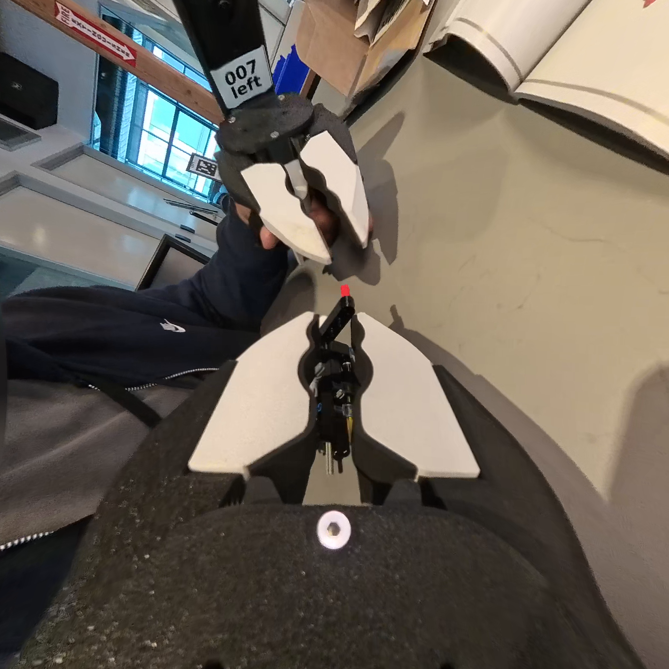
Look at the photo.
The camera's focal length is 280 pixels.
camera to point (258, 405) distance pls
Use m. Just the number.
0.078
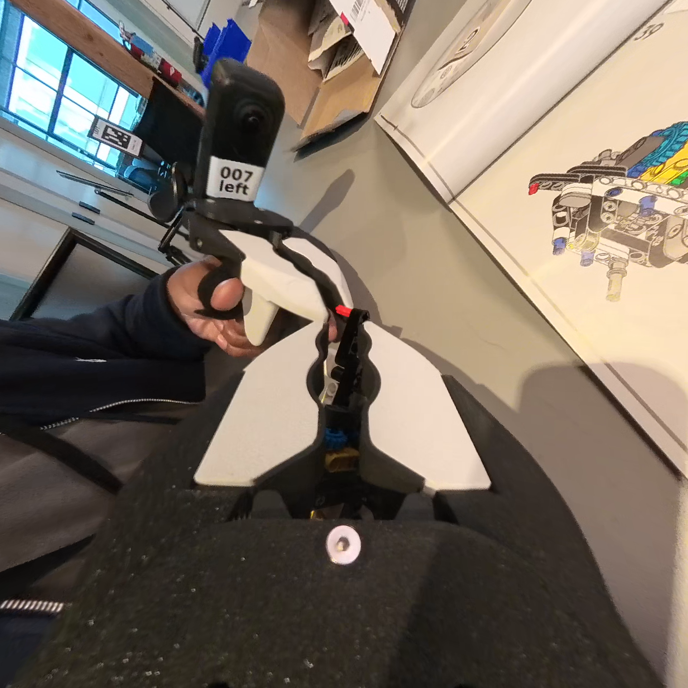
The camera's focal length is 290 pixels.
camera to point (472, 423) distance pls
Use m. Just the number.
0.079
